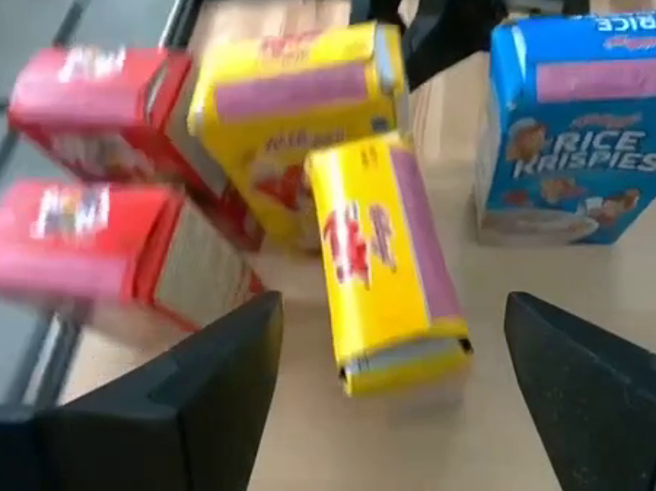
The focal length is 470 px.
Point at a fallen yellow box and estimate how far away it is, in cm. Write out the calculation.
Position in the image: (384, 267)
Edges: (355, 140), (409, 383)
Apparent span = sqrt((409 - 355)^2 + (383 - 140)^2) = 249 px
True span ≈ 7.6 cm
Depth = focal length * true span / apparent span = 470 * 7.6 / 249 = 14.3 cm
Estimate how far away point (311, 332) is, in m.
0.258
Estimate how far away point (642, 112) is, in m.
0.157
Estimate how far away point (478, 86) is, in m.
0.491
